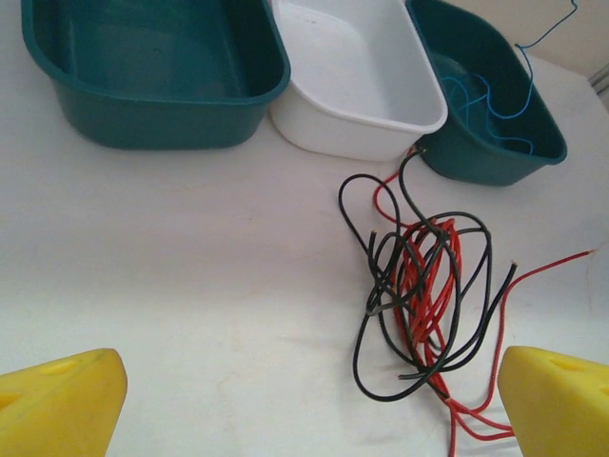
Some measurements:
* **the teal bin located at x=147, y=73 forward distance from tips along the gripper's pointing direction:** 26 centimetres.
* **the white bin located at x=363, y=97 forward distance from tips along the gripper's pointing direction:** 36 centimetres.
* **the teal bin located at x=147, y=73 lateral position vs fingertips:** Left 13 centimetres.
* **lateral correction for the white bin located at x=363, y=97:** Right 6 centimetres.
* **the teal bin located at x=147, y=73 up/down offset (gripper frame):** Up 5 centimetres.
